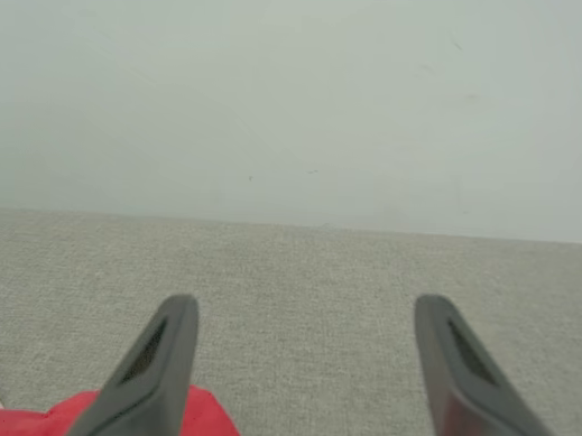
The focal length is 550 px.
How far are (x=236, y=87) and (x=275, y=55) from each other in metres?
0.053

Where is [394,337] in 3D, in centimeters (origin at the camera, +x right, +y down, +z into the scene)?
(5.8, 6.7, 29.9)

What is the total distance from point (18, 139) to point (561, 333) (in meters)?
0.589

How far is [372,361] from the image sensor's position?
28.0cm

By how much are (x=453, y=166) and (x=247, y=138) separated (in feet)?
0.748

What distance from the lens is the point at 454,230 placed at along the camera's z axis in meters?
0.638

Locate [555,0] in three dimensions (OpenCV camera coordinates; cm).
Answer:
(25.2, -20.6, 53.8)

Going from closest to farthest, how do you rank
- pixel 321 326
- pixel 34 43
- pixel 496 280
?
pixel 321 326, pixel 496 280, pixel 34 43

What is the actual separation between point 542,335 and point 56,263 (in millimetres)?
307

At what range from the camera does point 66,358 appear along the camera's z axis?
272 mm

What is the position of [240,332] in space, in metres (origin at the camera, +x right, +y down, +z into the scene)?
(-0.027, 0.063, 0.297)

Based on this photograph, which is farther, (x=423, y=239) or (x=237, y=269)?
(x=423, y=239)

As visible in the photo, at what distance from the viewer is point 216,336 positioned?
29.2 centimetres

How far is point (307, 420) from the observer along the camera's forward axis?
0.241 m

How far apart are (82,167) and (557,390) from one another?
550 mm

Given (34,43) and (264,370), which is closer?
(264,370)

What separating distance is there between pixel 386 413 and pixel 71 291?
200 millimetres

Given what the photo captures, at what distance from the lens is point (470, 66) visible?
22.31 inches

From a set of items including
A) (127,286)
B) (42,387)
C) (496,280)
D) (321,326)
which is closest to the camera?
(42,387)

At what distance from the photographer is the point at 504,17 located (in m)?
0.548

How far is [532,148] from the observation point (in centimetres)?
59.4

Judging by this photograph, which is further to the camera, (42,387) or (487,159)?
(487,159)

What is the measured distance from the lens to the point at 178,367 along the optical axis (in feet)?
0.296
